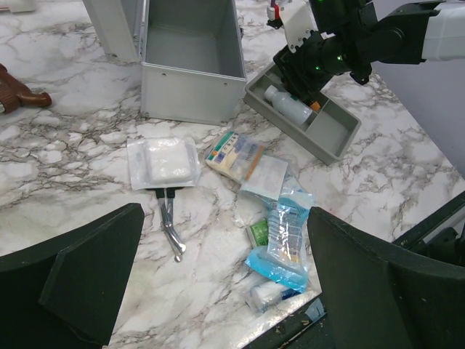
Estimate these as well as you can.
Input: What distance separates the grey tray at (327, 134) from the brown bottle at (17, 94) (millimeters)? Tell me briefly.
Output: About 560mm, straight-line.
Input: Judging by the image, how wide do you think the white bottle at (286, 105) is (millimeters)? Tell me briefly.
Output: 38mm, roughly.
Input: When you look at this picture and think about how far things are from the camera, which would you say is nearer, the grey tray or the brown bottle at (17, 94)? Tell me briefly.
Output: Closer: the brown bottle
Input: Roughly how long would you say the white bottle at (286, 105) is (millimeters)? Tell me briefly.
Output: I make the white bottle at (286, 105) about 100mm.
